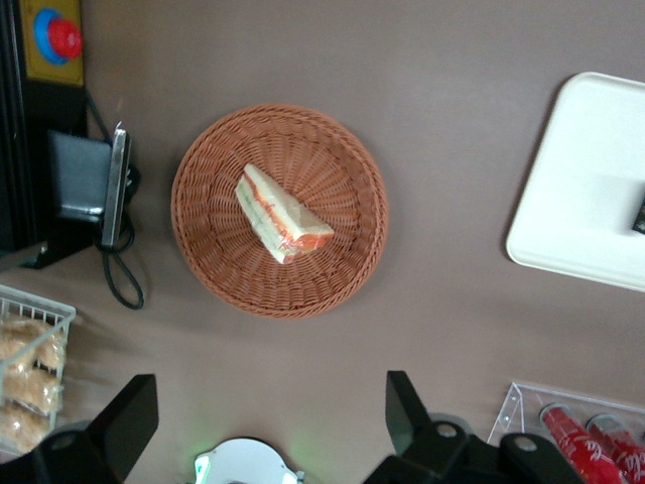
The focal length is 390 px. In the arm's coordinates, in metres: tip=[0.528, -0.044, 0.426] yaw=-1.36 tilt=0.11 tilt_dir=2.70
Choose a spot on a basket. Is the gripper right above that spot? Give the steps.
Basket: pixel (279, 211)
Spot straight below the gripper: (334, 211)
Gap right in the image: about -0.063 m
Gap up in the image: about 0.016 m
Image right, in the arm's axes = (cos(yaw), sin(yaw)) = (cos(-1.36), sin(-1.36)) = (0.209, -0.978)
Image up, in the arm's axes = (-sin(yaw), cos(yaw)) = (0.978, 0.209)
Move = gap right * image right + gap up * image up = -0.063 * (0.209, -0.978) + 0.016 * (0.978, 0.209) = (0.002, 0.065) m
New position = tip + move = (0.528, -0.044) + (0.002, 0.065) = (0.530, 0.021) m
Length of the move = sqrt(0.002^2 + 0.065^2) = 0.065 m
Lined up (within 0.02 m)? 0.065 >= 0.02, so no
